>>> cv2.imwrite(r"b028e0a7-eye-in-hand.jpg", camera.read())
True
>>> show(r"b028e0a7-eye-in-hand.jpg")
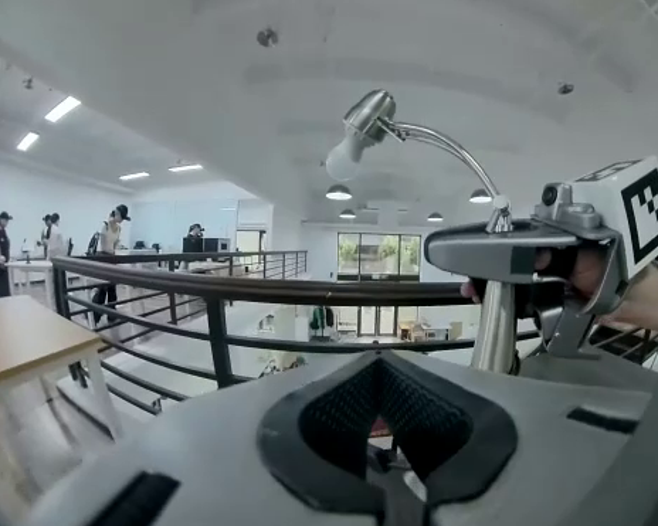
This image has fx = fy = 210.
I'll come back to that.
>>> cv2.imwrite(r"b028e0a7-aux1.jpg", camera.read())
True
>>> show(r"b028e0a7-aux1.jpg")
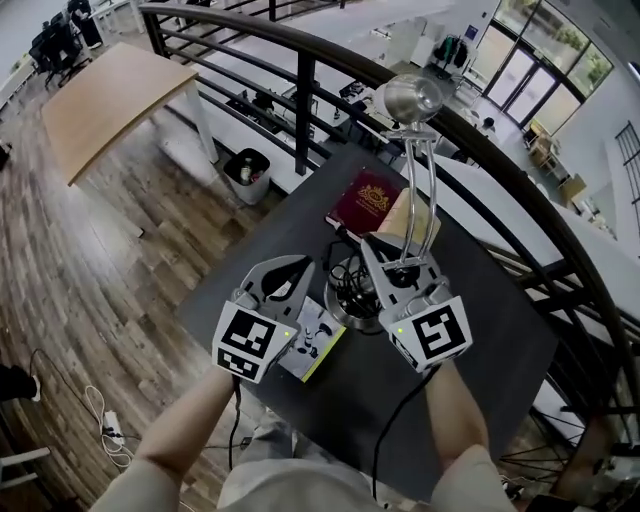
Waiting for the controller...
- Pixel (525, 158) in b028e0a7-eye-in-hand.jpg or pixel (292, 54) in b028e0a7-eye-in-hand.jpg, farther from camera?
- Of pixel (525, 158) in b028e0a7-eye-in-hand.jpg and pixel (292, 54) in b028e0a7-eye-in-hand.jpg, the one farther from the camera is pixel (525, 158) in b028e0a7-eye-in-hand.jpg.
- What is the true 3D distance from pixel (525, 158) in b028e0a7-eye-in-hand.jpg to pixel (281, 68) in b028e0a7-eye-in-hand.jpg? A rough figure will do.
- As the crow flies, pixel (525, 158) in b028e0a7-eye-in-hand.jpg to pixel (281, 68) in b028e0a7-eye-in-hand.jpg is 543 centimeters.
